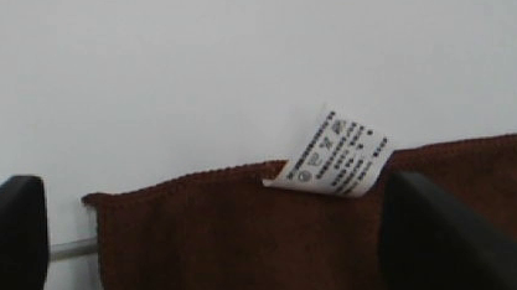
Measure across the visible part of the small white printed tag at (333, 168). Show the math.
True span ~ 2.4 cm
Opposite edges: (307, 144), (362, 195)
Span in pixels = sqrt((362 - 307)**2 + (195 - 144)**2) = 75 px
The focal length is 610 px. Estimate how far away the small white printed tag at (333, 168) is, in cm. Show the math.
Depth = focal length * true span / span in pixels = 610 * 2.4 / 75 = 19.5 cm
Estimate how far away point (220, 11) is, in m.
0.248
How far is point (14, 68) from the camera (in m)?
0.221
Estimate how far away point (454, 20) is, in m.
0.252
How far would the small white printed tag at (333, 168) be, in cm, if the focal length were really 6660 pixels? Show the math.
Depth = focal length * true span / span in pixels = 6660 * 2.4 / 75 = 213.1 cm
